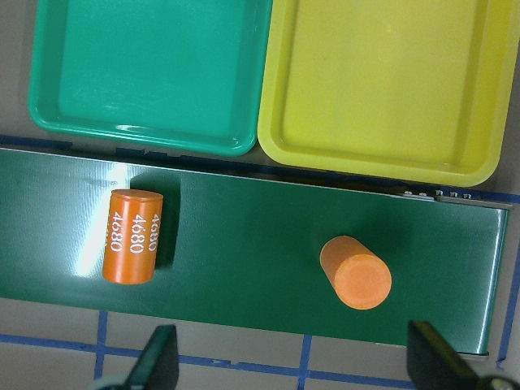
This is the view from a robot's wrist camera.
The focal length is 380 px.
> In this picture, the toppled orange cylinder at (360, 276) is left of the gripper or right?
right
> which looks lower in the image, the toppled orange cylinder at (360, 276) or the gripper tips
the gripper tips
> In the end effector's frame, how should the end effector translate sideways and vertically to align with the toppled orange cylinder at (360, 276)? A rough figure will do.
right by 7 centimetres; down by 2 centimetres
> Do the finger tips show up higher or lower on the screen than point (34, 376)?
higher
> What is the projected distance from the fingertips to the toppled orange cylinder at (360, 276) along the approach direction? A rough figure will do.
approximately 14 centimetres
